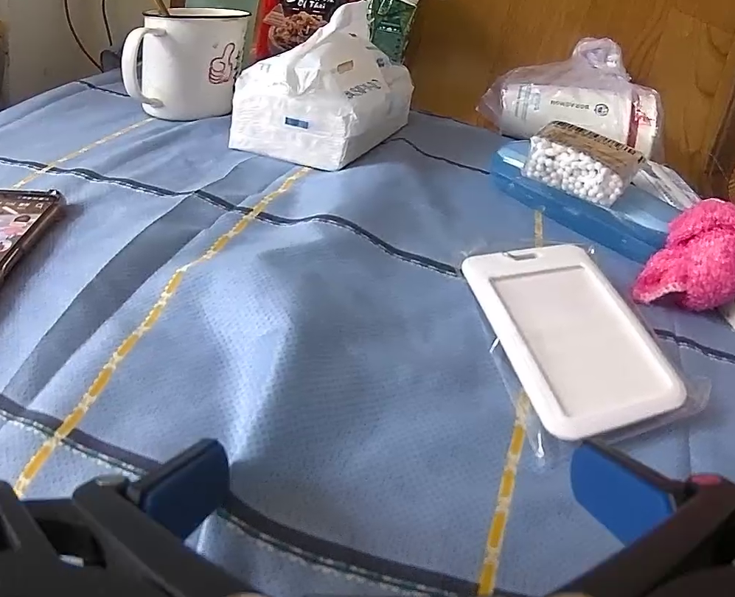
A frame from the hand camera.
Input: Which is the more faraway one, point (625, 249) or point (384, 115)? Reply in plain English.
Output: Ranking point (625, 249) and point (384, 115) by depth, the farther comes out as point (384, 115).
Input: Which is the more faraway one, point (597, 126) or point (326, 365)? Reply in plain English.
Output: Ranking point (597, 126) and point (326, 365) by depth, the farther comes out as point (597, 126).
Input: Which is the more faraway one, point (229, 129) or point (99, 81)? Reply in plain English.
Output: Ranking point (229, 129) and point (99, 81) by depth, the farther comes out as point (99, 81).
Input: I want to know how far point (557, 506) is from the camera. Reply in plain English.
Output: The z-distance from the camera to point (557, 506) is 0.167 m.
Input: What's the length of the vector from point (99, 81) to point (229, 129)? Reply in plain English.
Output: The vector from point (99, 81) to point (229, 129) has a length of 0.197 m.
